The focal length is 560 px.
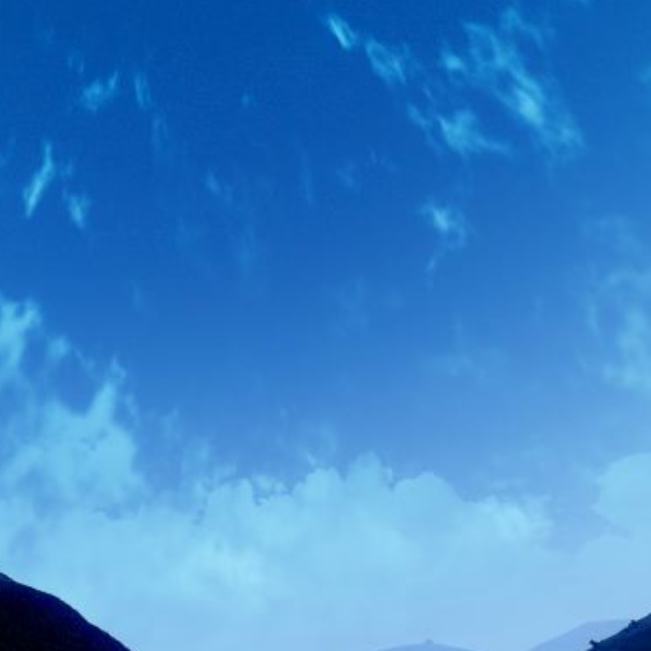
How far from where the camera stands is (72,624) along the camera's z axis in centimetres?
840

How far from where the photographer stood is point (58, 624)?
8246 millimetres

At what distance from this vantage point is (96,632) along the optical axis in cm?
854

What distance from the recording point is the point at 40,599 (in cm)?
887

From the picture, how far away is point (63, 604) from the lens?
8939mm
